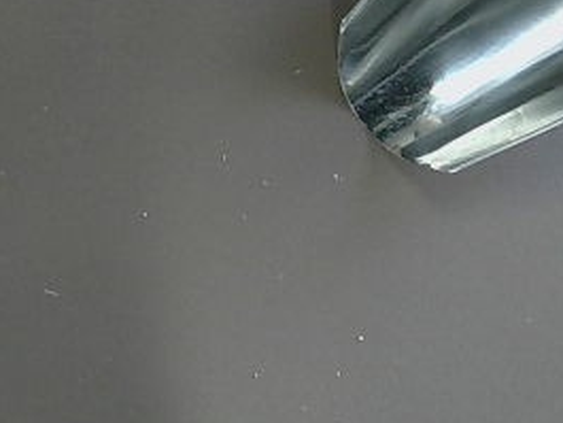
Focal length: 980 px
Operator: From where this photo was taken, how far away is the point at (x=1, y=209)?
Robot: 15.0in
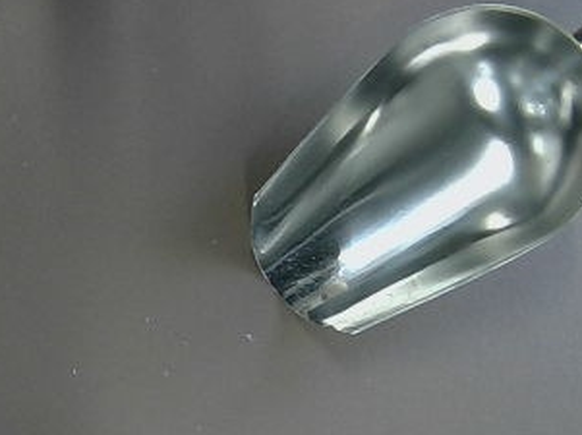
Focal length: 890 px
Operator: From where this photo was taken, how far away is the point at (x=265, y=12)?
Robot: 15.6in
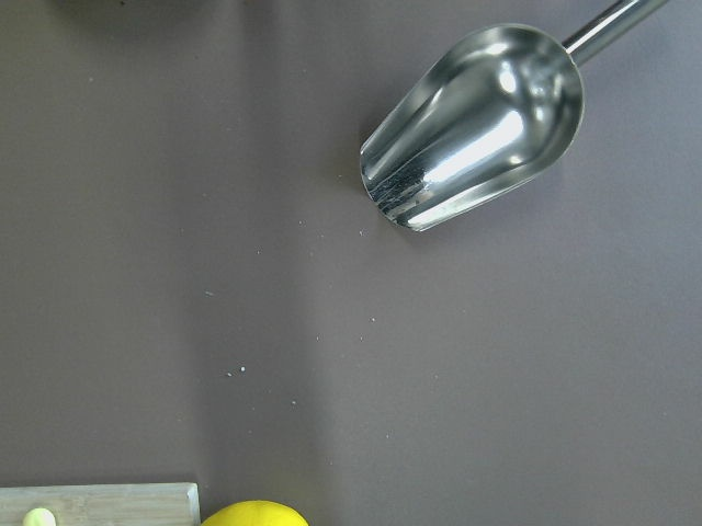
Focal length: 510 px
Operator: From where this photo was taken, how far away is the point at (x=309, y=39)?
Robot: 14.1in
